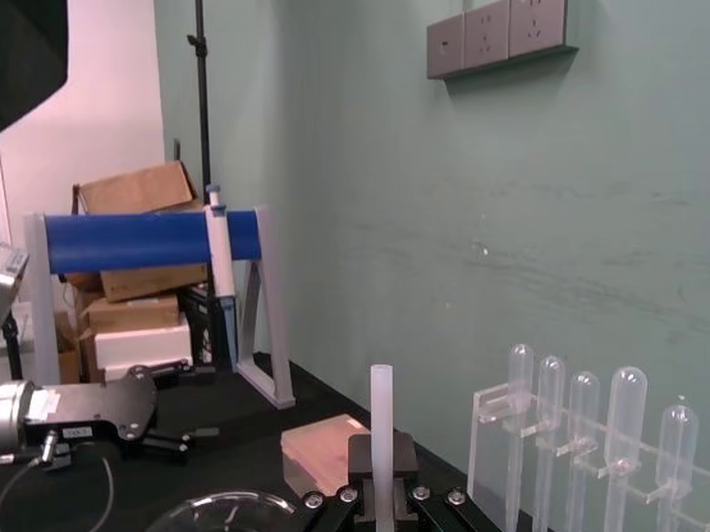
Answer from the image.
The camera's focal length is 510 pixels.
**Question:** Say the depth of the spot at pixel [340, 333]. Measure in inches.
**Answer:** 49.6in

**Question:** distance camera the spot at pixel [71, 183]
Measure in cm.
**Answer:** 230.5cm

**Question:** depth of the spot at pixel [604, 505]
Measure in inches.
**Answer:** 25.4in

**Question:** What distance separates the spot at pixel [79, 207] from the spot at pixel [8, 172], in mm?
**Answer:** 709mm

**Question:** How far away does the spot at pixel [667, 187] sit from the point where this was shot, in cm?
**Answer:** 59.6cm

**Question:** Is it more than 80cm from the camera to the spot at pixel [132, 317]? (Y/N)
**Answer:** Y

